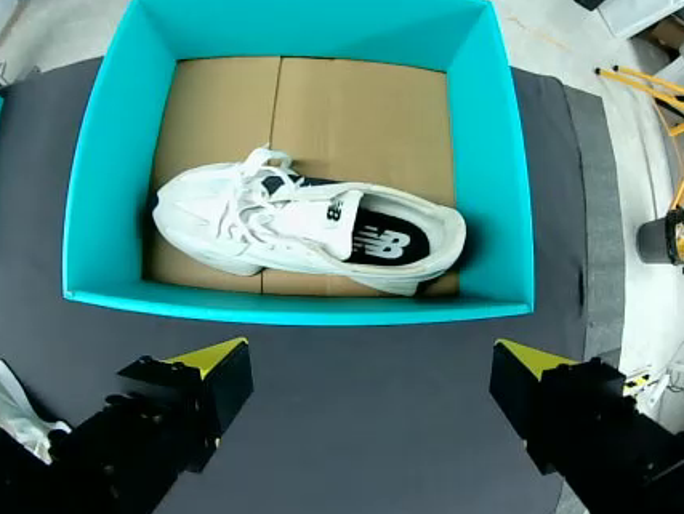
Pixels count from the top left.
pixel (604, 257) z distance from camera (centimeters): 38.1
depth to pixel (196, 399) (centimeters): 7.4
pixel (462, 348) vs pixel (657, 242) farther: pixel (657, 242)
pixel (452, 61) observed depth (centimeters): 34.3
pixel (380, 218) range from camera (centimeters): 31.1
